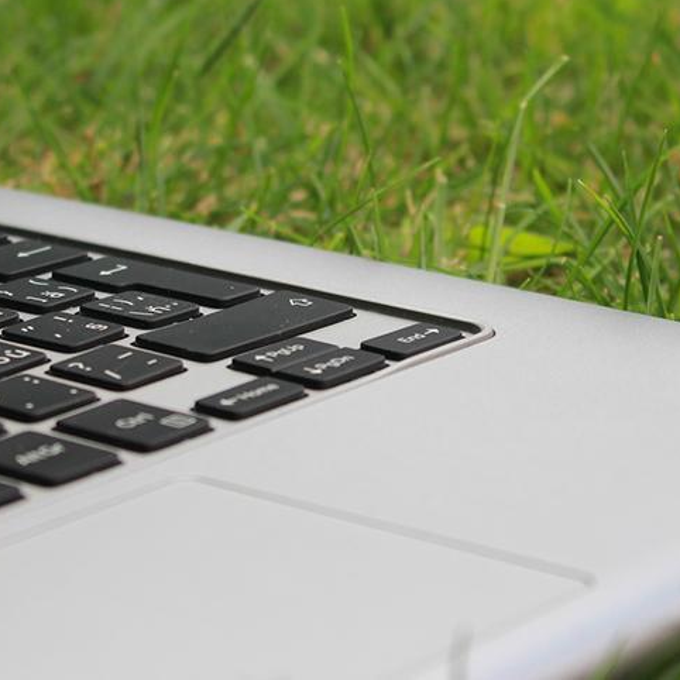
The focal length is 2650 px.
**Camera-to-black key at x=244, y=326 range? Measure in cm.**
It's about 35.6 cm away.

